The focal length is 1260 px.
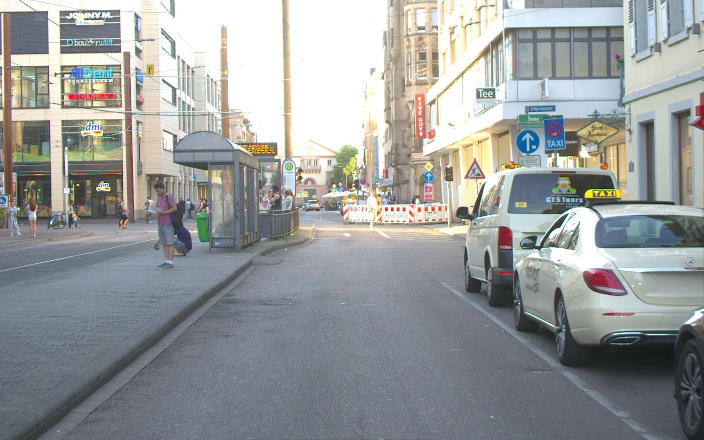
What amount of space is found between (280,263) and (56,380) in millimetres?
19082

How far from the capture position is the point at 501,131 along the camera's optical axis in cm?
5408

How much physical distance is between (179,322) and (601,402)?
6.22m

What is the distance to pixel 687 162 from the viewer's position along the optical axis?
26196 mm

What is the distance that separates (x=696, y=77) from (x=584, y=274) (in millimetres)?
15007

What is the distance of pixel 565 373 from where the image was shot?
11.2 m

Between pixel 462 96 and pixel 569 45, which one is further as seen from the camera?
pixel 462 96

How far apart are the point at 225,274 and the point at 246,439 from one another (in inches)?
587

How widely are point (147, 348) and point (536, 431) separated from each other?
4.79 meters

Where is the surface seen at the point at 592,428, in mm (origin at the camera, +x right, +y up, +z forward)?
(1633, -1421, 8445)

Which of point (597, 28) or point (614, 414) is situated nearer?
point (614, 414)

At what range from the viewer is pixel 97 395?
948 cm

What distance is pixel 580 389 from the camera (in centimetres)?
1011

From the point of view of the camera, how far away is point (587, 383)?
10.4 meters

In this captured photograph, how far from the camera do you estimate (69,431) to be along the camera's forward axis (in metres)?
8.24

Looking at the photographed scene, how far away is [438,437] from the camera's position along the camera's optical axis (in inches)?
320

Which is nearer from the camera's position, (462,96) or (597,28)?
(597,28)

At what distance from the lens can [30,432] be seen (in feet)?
24.7

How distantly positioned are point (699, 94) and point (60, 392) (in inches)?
742

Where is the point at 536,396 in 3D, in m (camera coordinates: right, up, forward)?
(1.46, -1.40, 9.82)

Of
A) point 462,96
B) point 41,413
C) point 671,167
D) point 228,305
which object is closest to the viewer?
point 41,413

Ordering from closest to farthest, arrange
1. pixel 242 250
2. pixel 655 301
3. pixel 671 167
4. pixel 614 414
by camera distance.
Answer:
pixel 614 414
pixel 655 301
pixel 671 167
pixel 242 250

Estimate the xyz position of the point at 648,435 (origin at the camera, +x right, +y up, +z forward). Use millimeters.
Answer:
(1958, -1434, 8238)
